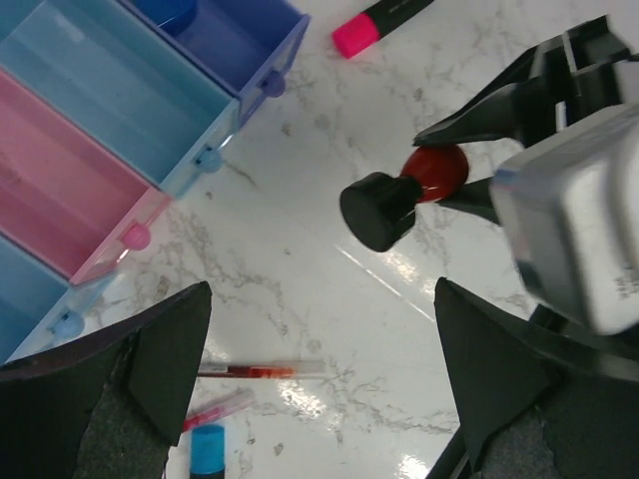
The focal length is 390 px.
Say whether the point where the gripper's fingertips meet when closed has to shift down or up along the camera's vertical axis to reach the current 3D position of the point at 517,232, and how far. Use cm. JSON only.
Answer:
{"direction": "up", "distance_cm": 2.1}

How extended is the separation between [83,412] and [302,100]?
1.000ft

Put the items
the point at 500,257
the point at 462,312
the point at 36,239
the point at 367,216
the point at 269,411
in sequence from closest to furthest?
the point at 462,312, the point at 367,216, the point at 36,239, the point at 269,411, the point at 500,257

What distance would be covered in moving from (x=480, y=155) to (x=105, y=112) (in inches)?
12.89

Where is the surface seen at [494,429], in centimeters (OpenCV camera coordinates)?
(4.2, 4.7, 9.7)

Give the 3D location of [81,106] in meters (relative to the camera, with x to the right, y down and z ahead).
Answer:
(-0.183, -0.101, 0.291)

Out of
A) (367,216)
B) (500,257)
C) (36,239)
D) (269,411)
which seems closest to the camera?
(367,216)

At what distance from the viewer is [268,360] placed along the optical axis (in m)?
0.332

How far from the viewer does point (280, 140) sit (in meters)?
0.331

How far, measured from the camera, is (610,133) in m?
0.075

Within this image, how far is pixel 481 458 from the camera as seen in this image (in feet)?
0.345

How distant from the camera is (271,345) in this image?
1.092ft

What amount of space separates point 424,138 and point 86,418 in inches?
8.04

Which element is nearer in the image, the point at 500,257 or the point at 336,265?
the point at 336,265

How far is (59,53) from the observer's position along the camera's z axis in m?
0.288

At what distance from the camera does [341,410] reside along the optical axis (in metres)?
0.349

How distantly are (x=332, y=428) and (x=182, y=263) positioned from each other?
0.195 metres

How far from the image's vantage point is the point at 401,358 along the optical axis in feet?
1.185

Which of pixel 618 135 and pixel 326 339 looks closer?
pixel 618 135

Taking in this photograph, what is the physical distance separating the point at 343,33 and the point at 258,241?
189 millimetres

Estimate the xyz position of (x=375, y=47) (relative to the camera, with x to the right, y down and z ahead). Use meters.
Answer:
(0.045, -0.174, 0.349)

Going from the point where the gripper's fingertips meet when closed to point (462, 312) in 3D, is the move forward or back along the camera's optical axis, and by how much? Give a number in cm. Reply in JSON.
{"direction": "back", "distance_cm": 3.1}

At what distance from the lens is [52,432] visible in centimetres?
6.5

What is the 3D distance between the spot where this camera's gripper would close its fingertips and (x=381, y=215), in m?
0.065

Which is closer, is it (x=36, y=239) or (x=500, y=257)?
(x=36, y=239)

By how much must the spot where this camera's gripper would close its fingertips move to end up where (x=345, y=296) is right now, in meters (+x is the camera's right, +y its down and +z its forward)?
(0.020, 0.031, 0.198)

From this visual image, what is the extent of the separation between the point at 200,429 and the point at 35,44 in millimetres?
317
